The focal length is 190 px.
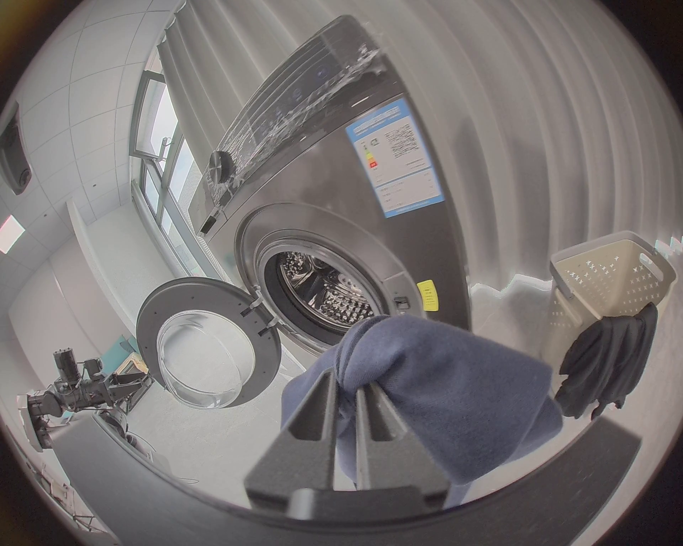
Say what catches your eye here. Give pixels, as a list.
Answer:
- black garment (605, 362)

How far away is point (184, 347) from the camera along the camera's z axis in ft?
1.28

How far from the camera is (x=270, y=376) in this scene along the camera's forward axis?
52.0 centimetres

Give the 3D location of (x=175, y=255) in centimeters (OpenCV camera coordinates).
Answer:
(-300.5, -30.4, 260.7)

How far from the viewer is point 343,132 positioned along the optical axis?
166 mm

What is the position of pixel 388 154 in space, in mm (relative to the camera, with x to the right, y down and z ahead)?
(47, -118, 162)

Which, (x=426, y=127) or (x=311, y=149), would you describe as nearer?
(x=426, y=127)

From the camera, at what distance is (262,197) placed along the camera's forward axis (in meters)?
0.27

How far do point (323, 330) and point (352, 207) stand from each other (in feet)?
1.30

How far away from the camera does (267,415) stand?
0.69 m

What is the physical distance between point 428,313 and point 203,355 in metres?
0.55

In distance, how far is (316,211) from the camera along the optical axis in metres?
0.25

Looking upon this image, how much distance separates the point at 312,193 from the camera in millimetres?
227

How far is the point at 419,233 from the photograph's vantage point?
197mm

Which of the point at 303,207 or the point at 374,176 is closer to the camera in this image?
the point at 374,176

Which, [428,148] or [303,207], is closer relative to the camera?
[428,148]

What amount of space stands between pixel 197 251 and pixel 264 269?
8.753 feet

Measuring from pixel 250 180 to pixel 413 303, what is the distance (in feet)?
1.03
